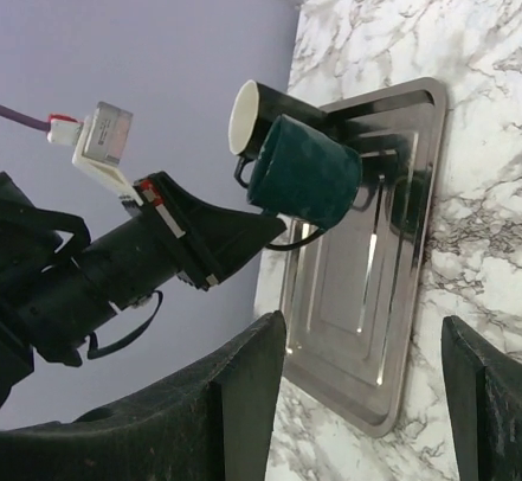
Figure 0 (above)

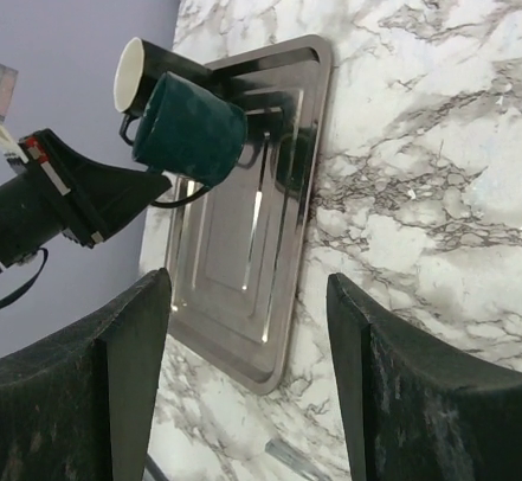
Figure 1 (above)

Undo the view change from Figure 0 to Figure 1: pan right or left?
left
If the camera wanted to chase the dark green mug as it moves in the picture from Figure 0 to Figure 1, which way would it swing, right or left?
left
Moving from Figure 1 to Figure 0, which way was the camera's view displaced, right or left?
left
